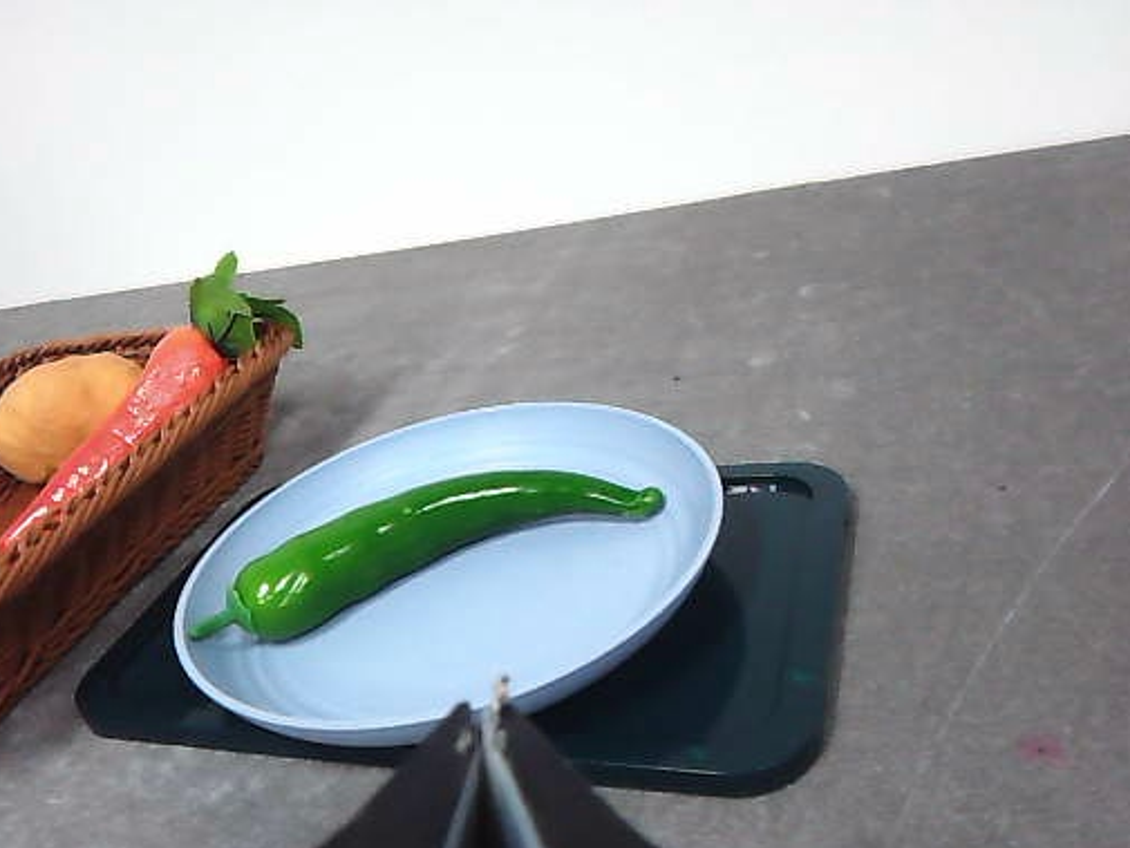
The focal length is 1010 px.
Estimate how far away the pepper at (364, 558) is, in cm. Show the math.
Physical span ≈ 14.5 cm
Edges: (226, 606), (599, 479)
Apparent span = √((599 − 226)² + (606 − 479)²) = 394 px
Distance from the camera = focal length × physical span / apparent span = 1010 × 14.5 / 394 = 37.2 cm
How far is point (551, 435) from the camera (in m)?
0.417
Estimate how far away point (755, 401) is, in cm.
45.4
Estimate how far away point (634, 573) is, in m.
0.349
